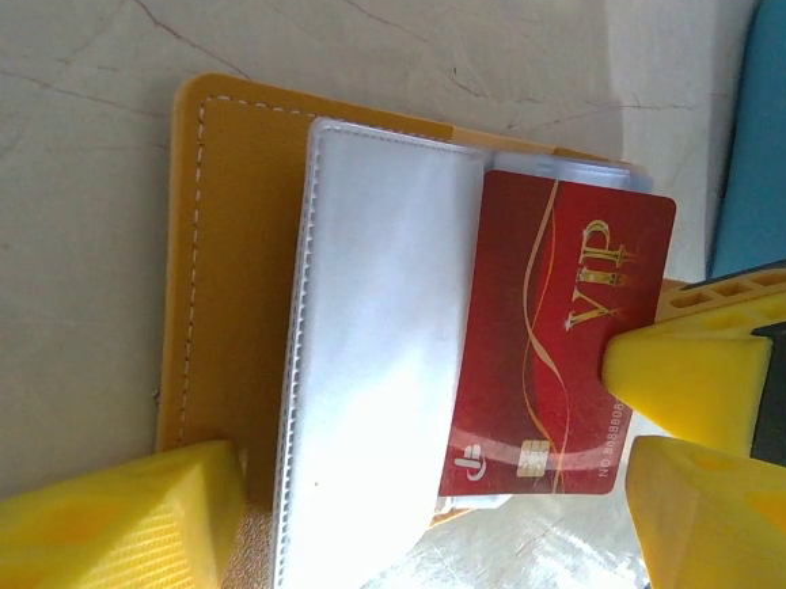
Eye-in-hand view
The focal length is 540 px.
Compared with the left side of the image, does the right side show more or less of the red credit card at (557,331)?
More
Say someone nudges the card holder at (231,263) straight toward the middle of the picture. Would it slide right or left?
Right
If the robot shifts sideways to the camera's right, does it go toward or away from the card holder at (231,263)?
Away from
